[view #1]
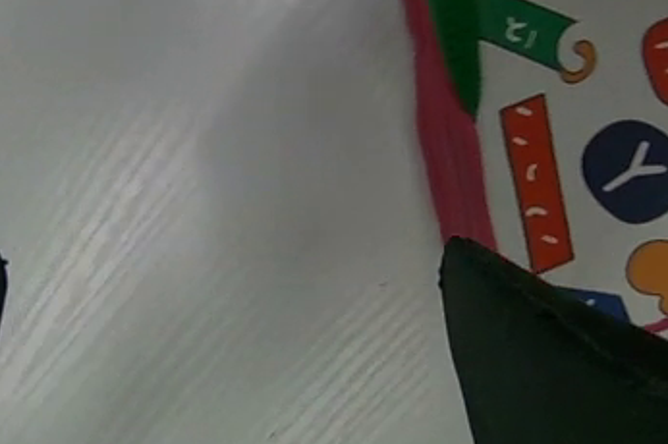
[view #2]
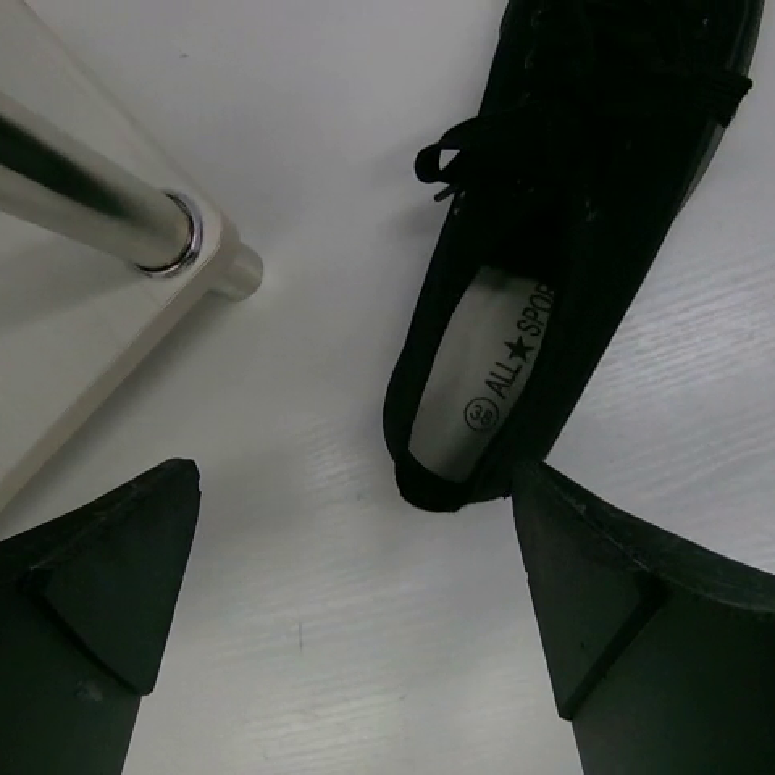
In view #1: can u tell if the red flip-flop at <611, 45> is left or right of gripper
I'd say right.

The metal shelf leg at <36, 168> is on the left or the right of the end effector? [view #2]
From what I can see, left.

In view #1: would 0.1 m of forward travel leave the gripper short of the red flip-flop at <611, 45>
No

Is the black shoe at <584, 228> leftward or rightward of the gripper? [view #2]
My answer: right.

